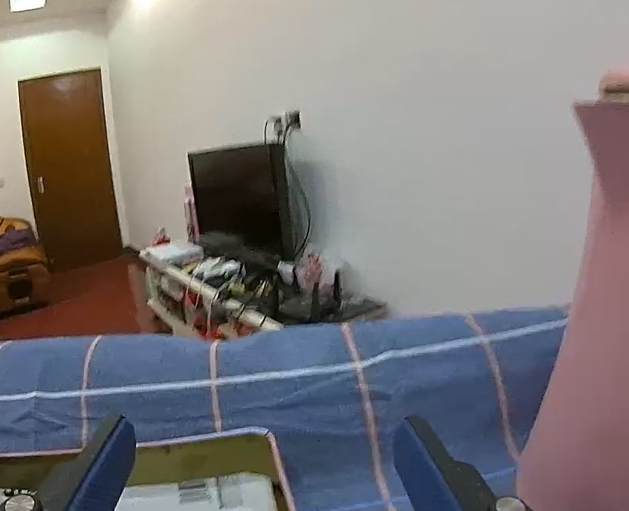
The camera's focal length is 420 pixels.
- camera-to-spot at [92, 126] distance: 3.78 meters.
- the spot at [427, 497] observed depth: 0.08 meters.
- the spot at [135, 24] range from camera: 2.89 meters.
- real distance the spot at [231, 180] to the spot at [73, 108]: 3.05 meters.
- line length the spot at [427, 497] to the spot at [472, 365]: 0.19 meters.
